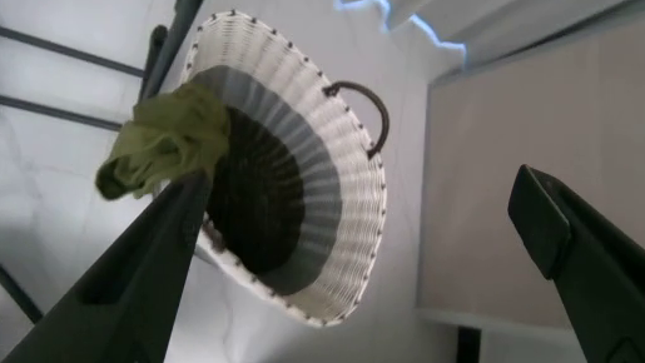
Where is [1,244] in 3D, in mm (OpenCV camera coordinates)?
(-644, 127, 818)

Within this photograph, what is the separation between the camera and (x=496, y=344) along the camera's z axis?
1241mm

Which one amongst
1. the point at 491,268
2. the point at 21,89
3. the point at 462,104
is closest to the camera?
the point at 21,89

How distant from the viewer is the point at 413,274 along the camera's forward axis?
1.335 m

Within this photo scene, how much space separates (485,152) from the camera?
3.995 ft

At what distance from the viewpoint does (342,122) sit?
734mm

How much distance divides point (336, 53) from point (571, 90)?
26.27 inches

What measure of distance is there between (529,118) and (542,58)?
17.2 centimetres

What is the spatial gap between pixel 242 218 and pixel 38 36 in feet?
1.949

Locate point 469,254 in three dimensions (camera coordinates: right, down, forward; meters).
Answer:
(0.435, 0.218, 1.200)

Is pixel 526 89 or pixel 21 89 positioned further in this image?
pixel 526 89

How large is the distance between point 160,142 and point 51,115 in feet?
1.762

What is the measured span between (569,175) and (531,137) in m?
0.154

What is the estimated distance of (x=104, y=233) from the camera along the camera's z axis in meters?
0.910

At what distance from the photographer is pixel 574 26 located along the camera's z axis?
50.10 inches

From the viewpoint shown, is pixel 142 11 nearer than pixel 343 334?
Yes

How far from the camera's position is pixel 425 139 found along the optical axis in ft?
4.697

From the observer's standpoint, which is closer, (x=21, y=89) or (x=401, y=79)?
(x=21, y=89)

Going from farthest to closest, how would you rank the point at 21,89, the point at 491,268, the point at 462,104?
the point at 462,104, the point at 491,268, the point at 21,89

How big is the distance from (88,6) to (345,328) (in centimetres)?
105.6

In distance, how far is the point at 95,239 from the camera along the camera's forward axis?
900mm

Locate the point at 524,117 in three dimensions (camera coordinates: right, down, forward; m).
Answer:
(0.565, -0.181, 1.132)

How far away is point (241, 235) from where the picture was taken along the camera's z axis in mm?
1018
